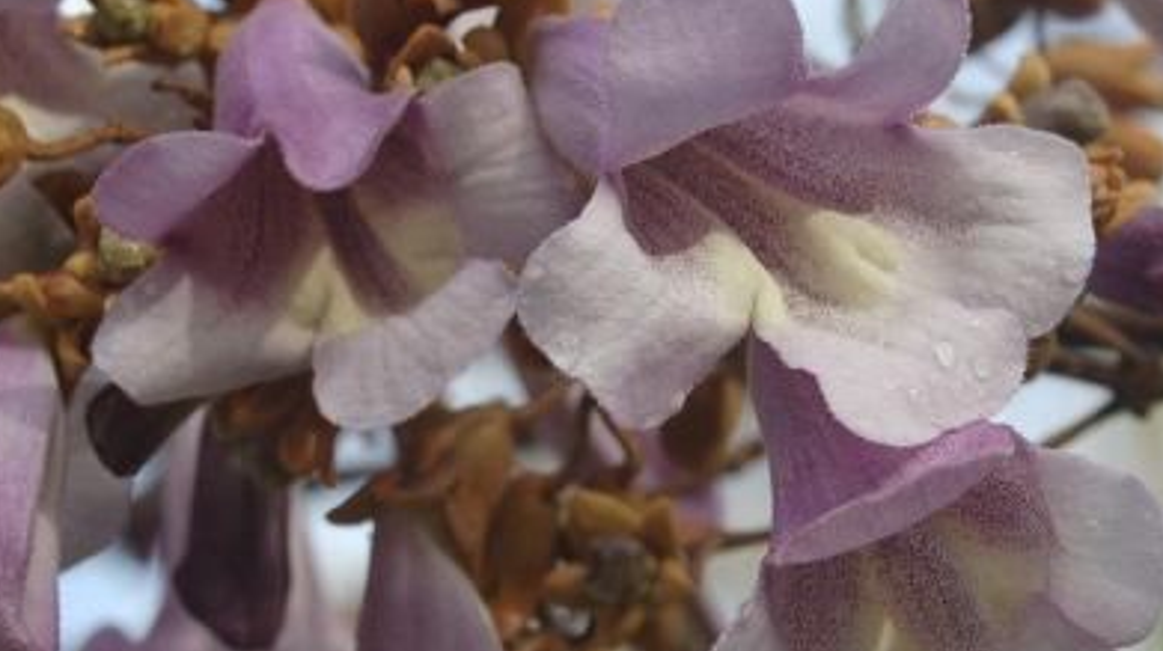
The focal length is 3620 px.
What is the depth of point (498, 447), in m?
0.373
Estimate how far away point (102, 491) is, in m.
0.346
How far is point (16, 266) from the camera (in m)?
0.344
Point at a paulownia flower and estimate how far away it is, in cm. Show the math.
Pixel: (795, 209)
Edge pixels: (545, 126), (1081, 286)
Size in pixels = sqrt((1081 - 545)**2 + (286 - 126)**2) = 559 px
Real size ~ 4.9 cm
Distance from the camera = focal length * real size / size in pixels = 3620 * 4.9 / 559 = 31.7 cm
